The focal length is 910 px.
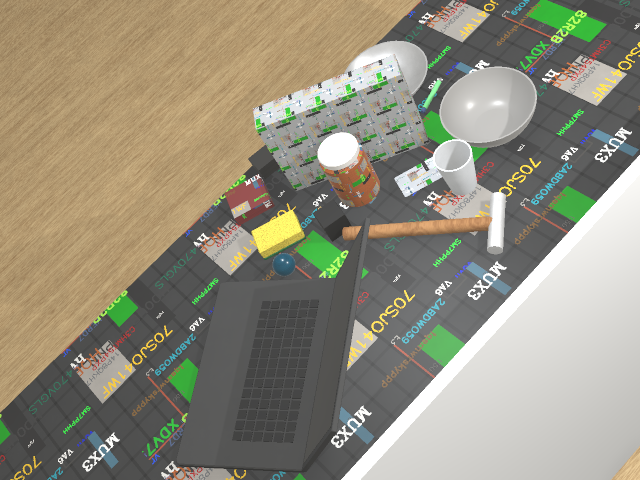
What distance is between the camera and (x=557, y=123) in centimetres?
163.9

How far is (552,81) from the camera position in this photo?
169.5 cm

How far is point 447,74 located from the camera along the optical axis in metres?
1.799

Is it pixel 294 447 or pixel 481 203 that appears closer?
pixel 294 447

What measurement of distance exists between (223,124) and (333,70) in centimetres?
38.8

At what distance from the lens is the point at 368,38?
2862mm

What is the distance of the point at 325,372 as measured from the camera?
144.4 cm

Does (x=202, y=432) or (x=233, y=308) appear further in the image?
(x=233, y=308)

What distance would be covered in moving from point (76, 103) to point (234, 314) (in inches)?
71.98

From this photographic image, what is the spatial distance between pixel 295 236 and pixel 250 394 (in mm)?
312

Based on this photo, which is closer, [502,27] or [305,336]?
[305,336]

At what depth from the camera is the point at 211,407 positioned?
1.562m

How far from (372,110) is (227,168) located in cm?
120.7

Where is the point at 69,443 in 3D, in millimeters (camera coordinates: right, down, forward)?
(-454, 369, 1644)

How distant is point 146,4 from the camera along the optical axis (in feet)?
11.128

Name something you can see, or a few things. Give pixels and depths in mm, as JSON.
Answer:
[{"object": "card", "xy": [418, 177], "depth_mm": 1685}, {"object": "jar", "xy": [348, 169], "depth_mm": 1605}]

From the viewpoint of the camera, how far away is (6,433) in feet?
5.604

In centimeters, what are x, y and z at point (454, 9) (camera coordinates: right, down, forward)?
(28.0, -48.0, 189.0)
